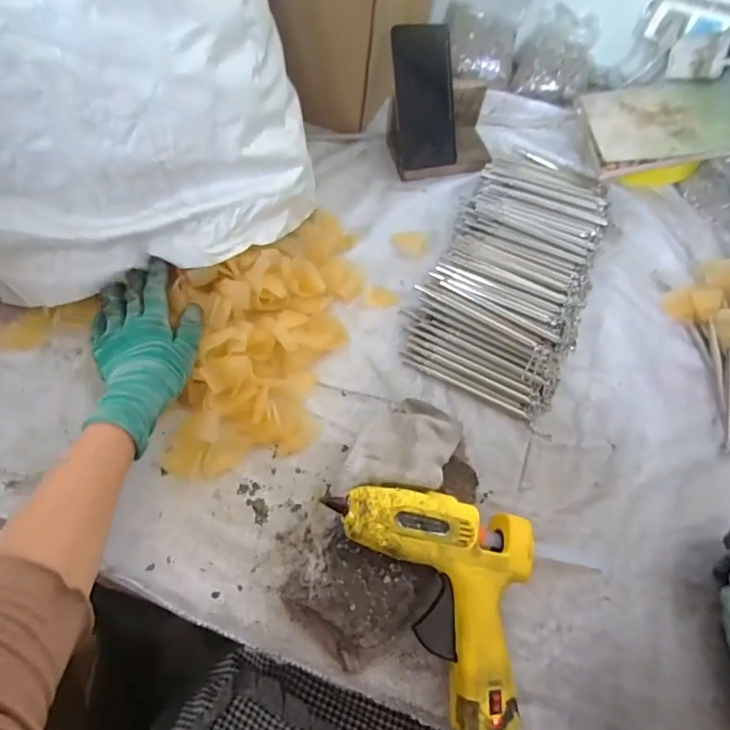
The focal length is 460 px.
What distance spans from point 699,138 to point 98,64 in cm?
66.2

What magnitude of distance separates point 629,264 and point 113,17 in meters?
0.581

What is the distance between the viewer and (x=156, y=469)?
424 millimetres

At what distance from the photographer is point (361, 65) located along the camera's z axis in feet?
1.900

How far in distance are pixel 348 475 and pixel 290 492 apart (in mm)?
69

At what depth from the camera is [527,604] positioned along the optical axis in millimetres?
388

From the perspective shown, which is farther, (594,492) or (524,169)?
(524,169)

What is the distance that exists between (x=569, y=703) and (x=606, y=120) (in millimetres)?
659

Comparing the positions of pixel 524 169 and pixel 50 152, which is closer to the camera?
pixel 50 152

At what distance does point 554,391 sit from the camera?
48.7 cm

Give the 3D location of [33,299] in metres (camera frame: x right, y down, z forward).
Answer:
(-0.339, -0.067, 0.467)

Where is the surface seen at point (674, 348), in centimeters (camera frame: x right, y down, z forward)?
(35.1, -1.9, 51.8)

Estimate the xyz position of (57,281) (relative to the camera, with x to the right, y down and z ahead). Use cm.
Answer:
(-30.5, -8.3, 45.2)

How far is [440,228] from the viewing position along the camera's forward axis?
577 millimetres

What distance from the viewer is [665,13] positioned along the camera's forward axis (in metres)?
0.619

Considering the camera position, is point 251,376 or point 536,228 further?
point 536,228

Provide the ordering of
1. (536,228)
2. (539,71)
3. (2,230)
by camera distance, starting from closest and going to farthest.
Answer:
(2,230) < (536,228) < (539,71)

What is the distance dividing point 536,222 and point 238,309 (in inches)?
14.19

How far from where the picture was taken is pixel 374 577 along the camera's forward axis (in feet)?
1.151

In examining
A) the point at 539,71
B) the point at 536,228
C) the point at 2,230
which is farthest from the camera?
the point at 539,71

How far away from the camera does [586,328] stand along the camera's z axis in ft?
1.723

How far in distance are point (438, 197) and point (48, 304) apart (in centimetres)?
46.9

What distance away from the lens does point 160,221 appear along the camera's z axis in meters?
0.445
